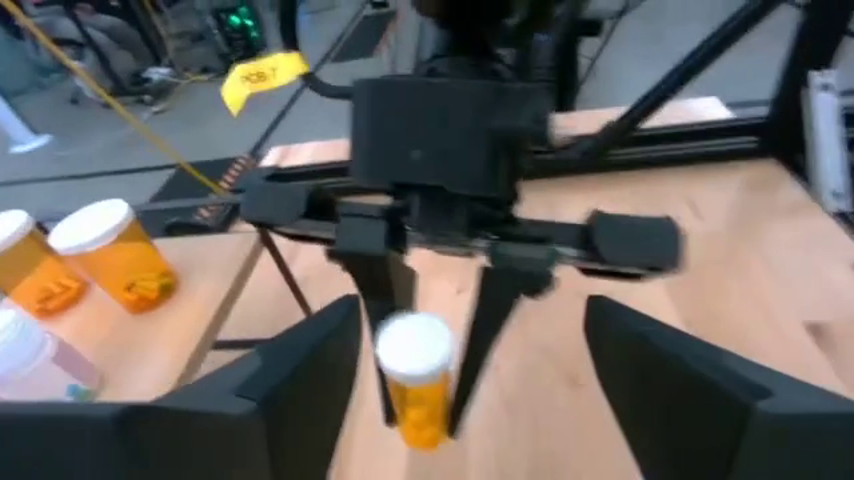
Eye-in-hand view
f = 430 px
From the hand camera's perspective, the small orange medicine bottle @ (414, 342) is offset from the gripper centerline by 1.1 in down.
The white bottle @ (48, 374) lies roughly 9.5 in from the fingertips.
The Euclidean distance from the gripper fingertips to the white cap @ (94, 226) is 10.2 in.
The side-to-side move that centers the gripper on the small orange medicine bottle @ (414, 342) is 0.6 in to the left.
